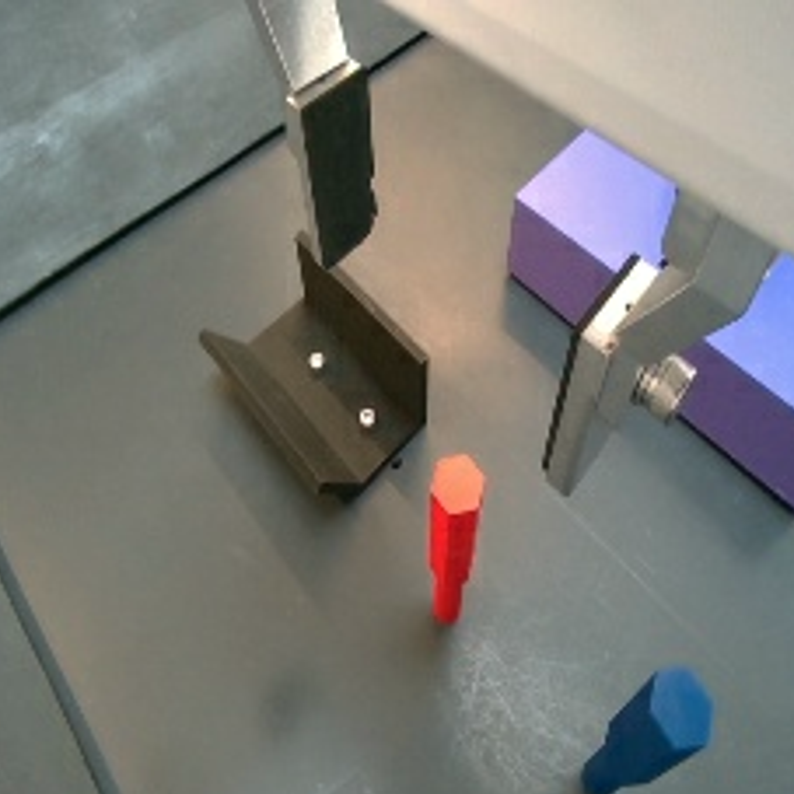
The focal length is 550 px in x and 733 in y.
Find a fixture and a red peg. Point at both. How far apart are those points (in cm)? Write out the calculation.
Fixture: pixel (323, 390), depth ≈ 36.4 cm
Red peg: pixel (452, 536), depth ≈ 22.9 cm
Offset across the image ≈ 9.6 cm
Depth offset = 36.4 - 22.9 = 13.5 cm
Distance = √(offset across the image² + depth offset²) = √(9.6² + 13.5²) = 16.6 cm
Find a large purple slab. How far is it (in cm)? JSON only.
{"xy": [592, 222], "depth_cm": 36.3}
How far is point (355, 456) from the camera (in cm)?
34.2
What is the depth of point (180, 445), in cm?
35.2
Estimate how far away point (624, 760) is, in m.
0.211
